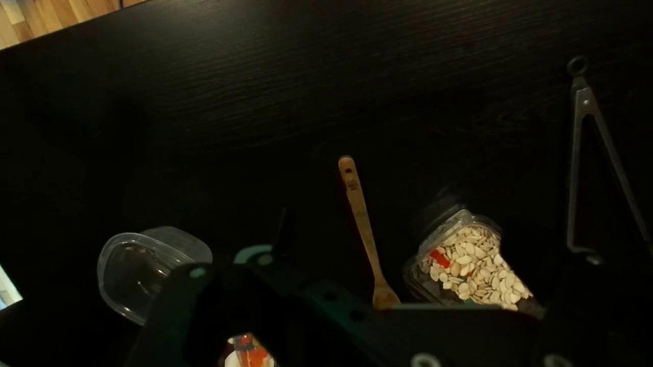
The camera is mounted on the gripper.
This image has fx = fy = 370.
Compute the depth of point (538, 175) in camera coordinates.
approx. 477 millimeters
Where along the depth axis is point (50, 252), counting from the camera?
approx. 671 millimeters
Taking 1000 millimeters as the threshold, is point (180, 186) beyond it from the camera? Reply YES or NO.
NO
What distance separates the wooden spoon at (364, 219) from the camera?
approx. 535 millimeters
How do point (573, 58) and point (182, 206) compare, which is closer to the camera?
point (573, 58)
